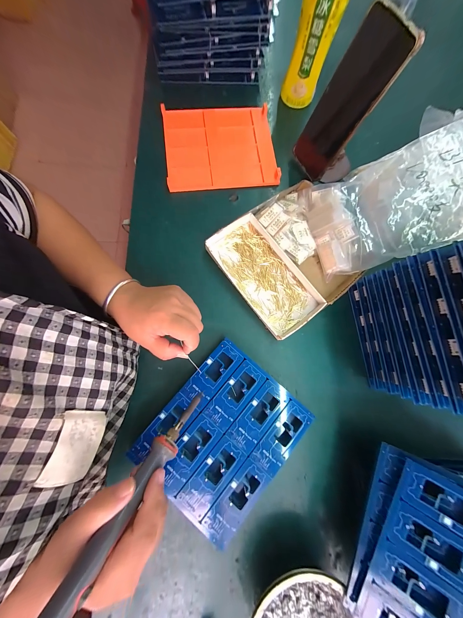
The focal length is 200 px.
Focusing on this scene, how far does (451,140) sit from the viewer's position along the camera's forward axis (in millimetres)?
273

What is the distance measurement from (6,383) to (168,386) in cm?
17.0

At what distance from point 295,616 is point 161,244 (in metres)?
0.506

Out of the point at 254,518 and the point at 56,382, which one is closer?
the point at 56,382

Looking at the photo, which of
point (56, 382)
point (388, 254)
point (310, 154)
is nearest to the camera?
point (56, 382)

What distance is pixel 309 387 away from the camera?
30.8cm

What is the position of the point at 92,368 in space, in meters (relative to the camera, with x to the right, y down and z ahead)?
(-0.138, 0.059, 0.202)

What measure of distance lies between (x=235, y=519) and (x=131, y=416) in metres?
0.183

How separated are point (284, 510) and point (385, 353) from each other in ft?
0.820

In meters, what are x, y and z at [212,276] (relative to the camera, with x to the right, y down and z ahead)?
(-0.031, -0.053, 0.331)

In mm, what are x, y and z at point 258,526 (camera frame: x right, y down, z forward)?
(35, 285, 267)

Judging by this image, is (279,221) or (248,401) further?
(279,221)

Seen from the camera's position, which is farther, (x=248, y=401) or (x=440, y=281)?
(x=248, y=401)

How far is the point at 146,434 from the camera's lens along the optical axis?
26.2cm

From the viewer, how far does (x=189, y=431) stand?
26.4 centimetres

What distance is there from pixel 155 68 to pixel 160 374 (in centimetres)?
56.9

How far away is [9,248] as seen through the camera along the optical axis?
188 millimetres

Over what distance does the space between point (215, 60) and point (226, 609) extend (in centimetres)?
84.0

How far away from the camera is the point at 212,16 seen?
1.083ft

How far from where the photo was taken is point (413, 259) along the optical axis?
0.726 feet

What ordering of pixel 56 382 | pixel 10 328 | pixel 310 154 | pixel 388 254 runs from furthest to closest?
pixel 310 154 → pixel 388 254 → pixel 56 382 → pixel 10 328

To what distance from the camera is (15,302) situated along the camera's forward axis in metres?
0.162

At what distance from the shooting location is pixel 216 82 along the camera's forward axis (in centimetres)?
41.5
